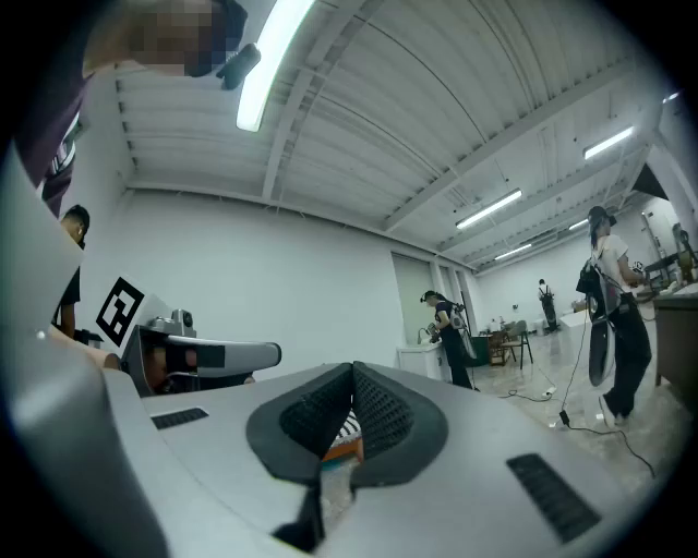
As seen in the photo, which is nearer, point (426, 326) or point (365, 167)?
point (365, 167)

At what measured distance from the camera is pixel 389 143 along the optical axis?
1.497 metres

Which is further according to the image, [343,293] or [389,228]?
[389,228]

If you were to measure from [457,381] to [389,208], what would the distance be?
2.864 meters

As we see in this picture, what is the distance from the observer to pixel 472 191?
7.108 ft

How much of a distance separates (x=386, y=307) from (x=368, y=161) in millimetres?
2081

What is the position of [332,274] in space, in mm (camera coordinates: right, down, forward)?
(-290, -101, 2208)

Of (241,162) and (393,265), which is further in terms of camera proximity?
(393,265)

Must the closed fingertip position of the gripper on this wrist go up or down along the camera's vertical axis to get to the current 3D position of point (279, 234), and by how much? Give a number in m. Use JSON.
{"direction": "up", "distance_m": 0.648}

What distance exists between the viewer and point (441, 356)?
2.202 m

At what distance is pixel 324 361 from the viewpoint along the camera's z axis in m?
1.780

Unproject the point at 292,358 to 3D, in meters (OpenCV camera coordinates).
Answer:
(-0.646, 0.814, 1.603)

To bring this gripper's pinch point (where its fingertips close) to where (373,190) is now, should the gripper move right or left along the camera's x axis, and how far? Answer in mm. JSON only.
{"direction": "right", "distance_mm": 292}

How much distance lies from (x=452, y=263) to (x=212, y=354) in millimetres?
5613

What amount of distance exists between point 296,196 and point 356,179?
0.836 metres

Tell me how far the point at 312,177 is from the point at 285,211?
610 millimetres

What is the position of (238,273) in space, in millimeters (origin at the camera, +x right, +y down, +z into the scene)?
(-1233, -92, 1554)

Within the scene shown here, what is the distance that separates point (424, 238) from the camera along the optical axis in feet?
11.762

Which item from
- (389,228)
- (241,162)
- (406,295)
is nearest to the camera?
(241,162)

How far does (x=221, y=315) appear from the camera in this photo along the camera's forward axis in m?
1.349

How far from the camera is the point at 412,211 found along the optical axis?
7.689 ft

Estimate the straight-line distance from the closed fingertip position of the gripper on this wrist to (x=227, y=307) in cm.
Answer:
180.9

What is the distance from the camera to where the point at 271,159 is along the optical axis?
135.4 centimetres

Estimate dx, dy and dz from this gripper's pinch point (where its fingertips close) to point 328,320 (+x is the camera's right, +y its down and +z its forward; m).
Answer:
(-0.295, 0.429, 1.864)

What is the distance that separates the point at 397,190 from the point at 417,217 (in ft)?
2.797

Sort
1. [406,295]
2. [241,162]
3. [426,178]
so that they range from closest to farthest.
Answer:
[241,162] → [426,178] → [406,295]

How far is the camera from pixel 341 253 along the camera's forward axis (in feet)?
7.913
